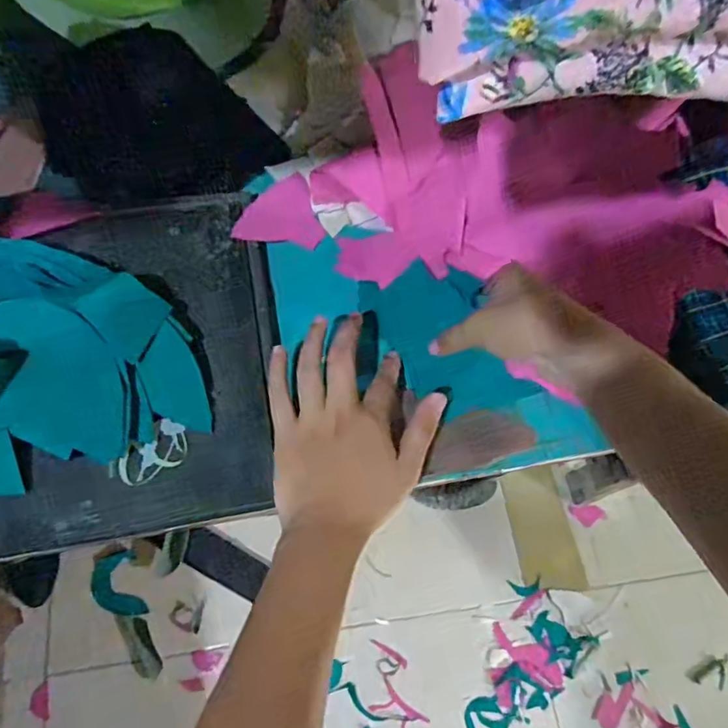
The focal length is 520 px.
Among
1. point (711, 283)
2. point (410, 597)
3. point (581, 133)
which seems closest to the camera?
point (711, 283)

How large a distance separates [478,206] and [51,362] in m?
0.33

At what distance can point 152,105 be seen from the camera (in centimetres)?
45.8

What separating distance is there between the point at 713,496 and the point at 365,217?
309mm

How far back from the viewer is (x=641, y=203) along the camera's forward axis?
37.6 centimetres

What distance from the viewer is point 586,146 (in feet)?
1.32

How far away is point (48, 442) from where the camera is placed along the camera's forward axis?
30.9 cm

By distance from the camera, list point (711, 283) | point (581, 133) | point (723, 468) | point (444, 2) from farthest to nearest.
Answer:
point (581, 133), point (711, 283), point (723, 468), point (444, 2)

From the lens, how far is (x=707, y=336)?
0.36 meters

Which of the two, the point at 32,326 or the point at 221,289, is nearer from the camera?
the point at 32,326

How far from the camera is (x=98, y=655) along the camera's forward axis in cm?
83.8

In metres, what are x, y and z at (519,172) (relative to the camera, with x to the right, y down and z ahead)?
(0.121, -0.147, 0.424)

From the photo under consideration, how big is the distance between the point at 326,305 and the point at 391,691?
706 mm

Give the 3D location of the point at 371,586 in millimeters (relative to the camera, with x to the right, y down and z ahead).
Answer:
(13, 386, 850)

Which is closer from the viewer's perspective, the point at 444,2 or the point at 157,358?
the point at 444,2

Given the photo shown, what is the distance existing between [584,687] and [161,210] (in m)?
0.94

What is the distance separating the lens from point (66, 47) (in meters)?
0.47

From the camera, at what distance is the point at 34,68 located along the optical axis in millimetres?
460

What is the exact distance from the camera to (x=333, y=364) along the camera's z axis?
323mm

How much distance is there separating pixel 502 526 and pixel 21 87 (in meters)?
0.88

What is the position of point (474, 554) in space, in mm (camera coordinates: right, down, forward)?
(199, 346, 899)

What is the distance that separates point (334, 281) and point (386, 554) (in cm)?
62.3

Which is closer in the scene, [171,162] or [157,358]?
[157,358]
